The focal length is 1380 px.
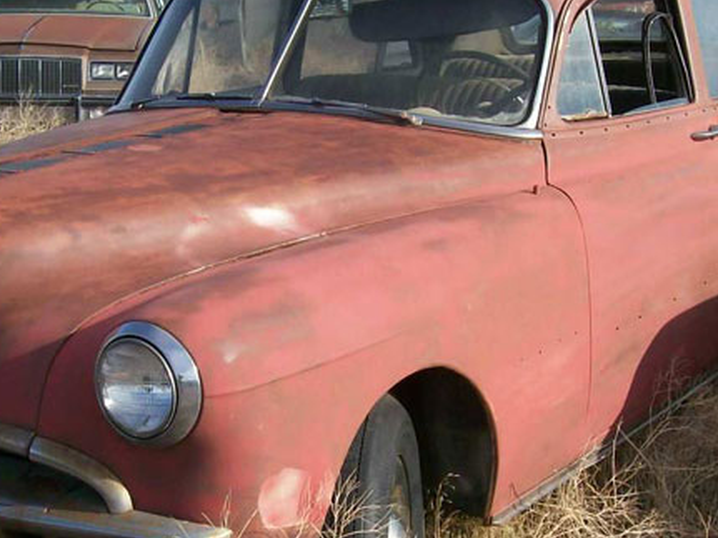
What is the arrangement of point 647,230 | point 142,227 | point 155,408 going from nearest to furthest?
point 155,408 → point 142,227 → point 647,230

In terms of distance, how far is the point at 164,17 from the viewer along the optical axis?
16.0 feet

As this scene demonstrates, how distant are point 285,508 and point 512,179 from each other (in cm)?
144

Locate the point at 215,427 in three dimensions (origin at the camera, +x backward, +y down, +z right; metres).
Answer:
(-2.73, 0.32, -0.29)

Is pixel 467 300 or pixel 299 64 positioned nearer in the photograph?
pixel 467 300

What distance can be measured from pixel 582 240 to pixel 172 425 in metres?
1.56

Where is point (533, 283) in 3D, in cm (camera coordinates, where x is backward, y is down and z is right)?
(-360, 4, 45)

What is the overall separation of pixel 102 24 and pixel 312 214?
7.42m

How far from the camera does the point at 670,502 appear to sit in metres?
4.13

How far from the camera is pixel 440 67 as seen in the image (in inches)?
164

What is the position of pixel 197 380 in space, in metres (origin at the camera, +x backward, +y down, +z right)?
(-2.71, 0.22, -0.32)

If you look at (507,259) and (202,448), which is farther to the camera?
(507,259)

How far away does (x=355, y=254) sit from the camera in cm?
320

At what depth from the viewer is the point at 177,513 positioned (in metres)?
2.76

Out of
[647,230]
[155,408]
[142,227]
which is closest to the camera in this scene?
[155,408]

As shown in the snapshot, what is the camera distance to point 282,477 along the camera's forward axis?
283 centimetres

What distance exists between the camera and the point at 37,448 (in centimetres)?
281

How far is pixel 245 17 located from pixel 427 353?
68.4 inches

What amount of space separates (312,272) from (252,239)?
39 cm

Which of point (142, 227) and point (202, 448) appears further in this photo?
point (142, 227)

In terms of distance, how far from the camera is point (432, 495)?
3642 mm

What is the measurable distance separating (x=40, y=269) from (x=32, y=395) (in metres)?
0.40

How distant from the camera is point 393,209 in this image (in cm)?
368
